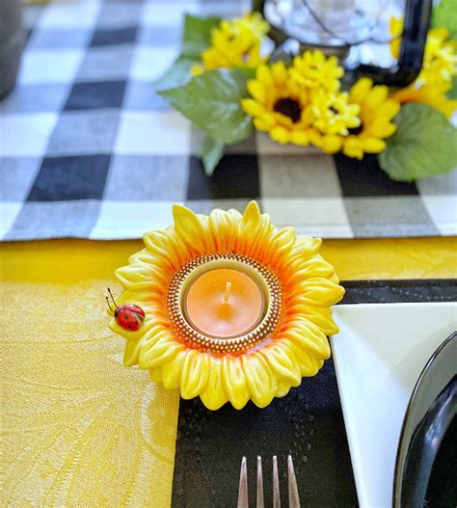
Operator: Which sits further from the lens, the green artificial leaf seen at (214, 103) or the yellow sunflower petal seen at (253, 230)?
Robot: green artificial leaf
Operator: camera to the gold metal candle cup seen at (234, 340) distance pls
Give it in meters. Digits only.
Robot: 0.385
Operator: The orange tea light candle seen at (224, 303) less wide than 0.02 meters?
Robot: No
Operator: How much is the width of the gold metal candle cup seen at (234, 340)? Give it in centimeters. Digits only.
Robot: 5.5
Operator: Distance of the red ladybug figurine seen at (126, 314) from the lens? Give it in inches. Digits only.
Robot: 14.7
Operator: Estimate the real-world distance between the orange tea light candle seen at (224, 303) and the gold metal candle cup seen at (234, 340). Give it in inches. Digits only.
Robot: 0.9
